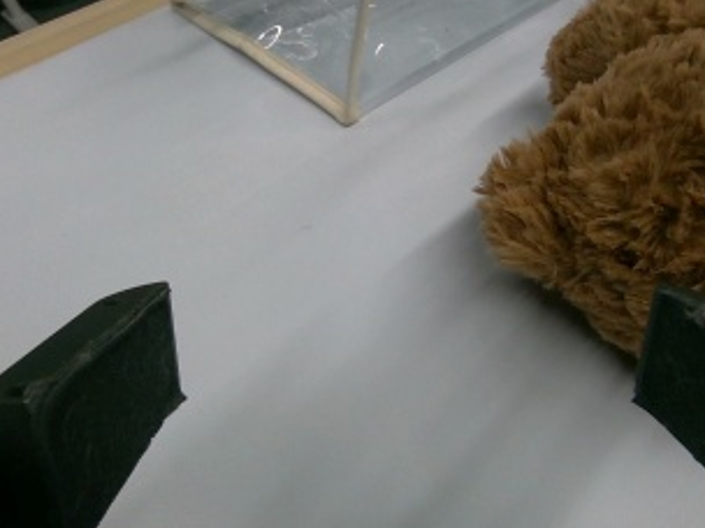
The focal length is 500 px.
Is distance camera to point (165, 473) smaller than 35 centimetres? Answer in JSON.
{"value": true}

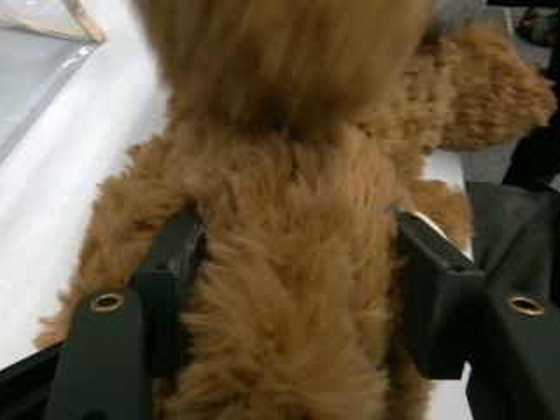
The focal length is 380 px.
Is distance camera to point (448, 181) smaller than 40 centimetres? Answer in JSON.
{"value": true}

